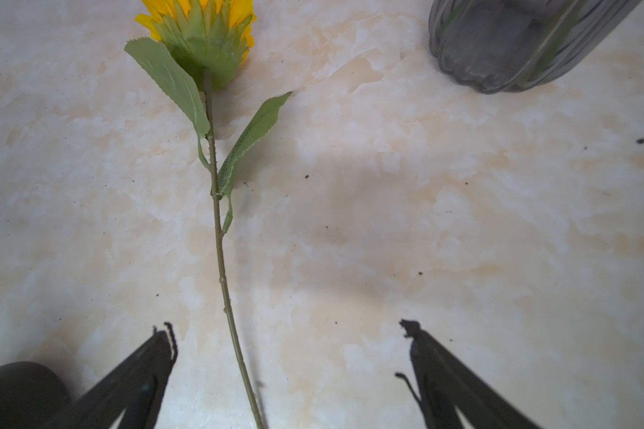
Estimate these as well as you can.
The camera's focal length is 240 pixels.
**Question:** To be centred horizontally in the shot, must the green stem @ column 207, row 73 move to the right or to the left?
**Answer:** right

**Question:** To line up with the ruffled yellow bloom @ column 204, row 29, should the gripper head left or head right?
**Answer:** left

